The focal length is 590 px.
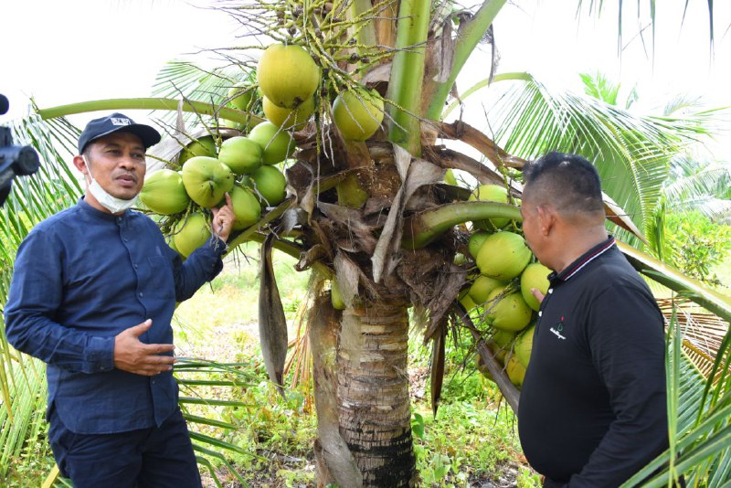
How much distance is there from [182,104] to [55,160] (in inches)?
20.7

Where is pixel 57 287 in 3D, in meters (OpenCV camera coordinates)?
(-0.87, 0.12, 1.66)

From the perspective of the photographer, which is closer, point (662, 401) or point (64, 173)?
point (662, 401)

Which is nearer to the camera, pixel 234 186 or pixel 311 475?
pixel 234 186

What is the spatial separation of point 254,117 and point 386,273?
76cm

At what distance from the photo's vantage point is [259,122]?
7.32 ft

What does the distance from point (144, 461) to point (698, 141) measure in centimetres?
307

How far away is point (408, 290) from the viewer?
2.21 meters

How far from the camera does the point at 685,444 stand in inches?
35.0

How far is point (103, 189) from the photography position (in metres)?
1.80

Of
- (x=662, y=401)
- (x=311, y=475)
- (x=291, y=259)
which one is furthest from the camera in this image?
(x=291, y=259)

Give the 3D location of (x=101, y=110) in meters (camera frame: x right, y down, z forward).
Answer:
(-0.93, -0.47, 2.08)

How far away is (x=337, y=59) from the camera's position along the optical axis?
1.65 metres

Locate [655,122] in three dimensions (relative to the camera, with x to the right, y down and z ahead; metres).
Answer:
(1.61, -0.68, 3.26)

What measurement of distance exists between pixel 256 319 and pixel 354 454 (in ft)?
18.6

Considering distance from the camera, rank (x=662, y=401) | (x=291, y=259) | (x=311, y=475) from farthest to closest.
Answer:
(x=291, y=259), (x=311, y=475), (x=662, y=401)

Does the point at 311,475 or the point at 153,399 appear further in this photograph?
the point at 311,475

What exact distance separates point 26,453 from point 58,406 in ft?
6.62

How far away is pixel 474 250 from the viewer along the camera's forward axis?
2066 mm

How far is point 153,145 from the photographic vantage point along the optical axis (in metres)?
2.07

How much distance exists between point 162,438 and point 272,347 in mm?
524

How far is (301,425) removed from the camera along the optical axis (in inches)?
163

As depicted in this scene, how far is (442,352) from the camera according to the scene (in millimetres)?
2414
